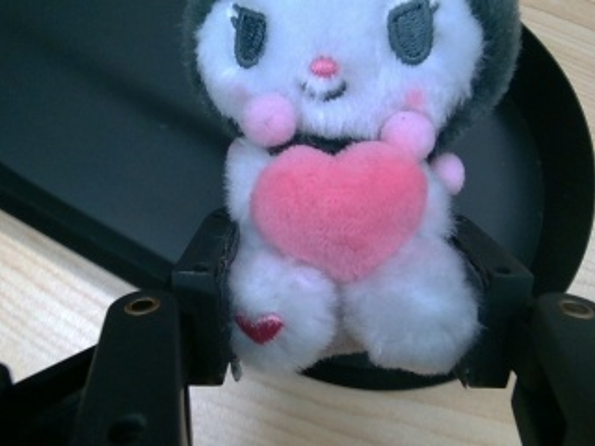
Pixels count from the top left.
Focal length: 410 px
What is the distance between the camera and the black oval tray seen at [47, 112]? approximately 17.6 cm
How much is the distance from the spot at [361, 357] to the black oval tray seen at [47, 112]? approximately 16.8 cm
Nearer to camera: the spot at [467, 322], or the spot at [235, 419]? the spot at [467, 322]
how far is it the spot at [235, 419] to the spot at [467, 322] approximately 11.8 cm
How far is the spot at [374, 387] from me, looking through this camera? approximately 14.4 cm
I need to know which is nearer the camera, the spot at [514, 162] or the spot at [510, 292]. the spot at [510, 292]
